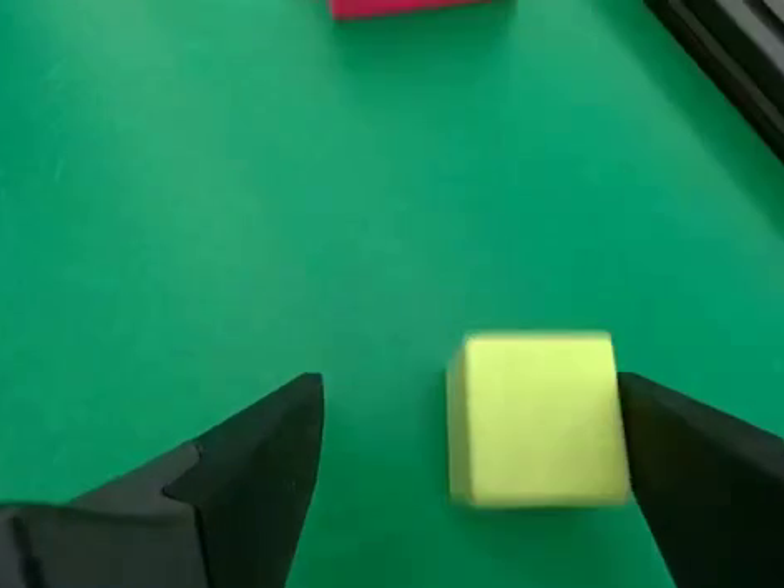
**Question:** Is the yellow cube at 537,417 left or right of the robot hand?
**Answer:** right

